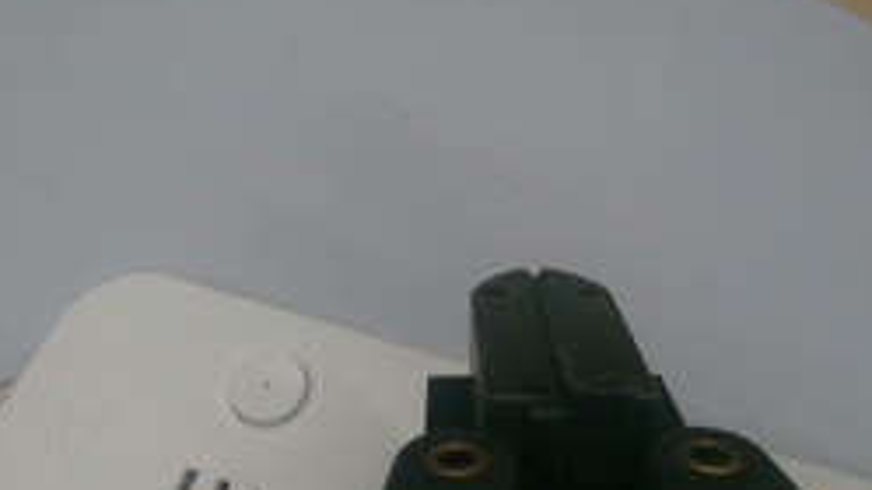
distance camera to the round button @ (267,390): 14 centimeters
